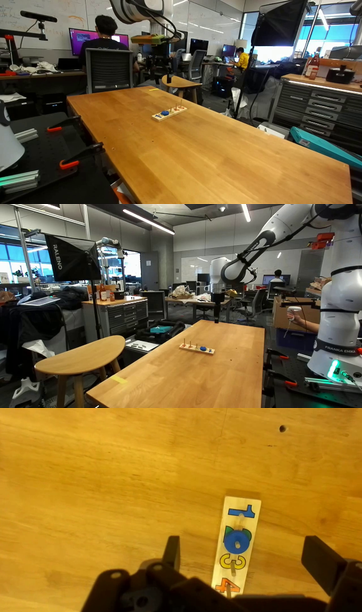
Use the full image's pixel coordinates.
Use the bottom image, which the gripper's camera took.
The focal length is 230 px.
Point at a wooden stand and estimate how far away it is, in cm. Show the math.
Location: (242, 501)
Endpoints: (217, 541), (252, 546)
Apparent size = sqrt((252 - 217)^2 + (546 - 541)^2) = 35 px
Actual size: about 5.7 cm
Distance from the camera = focal length * actual size / apparent size = 230 * 5.7 / 35 = 37.5 cm
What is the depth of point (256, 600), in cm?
9.6
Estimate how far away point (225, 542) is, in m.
0.36
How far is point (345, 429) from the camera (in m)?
0.32
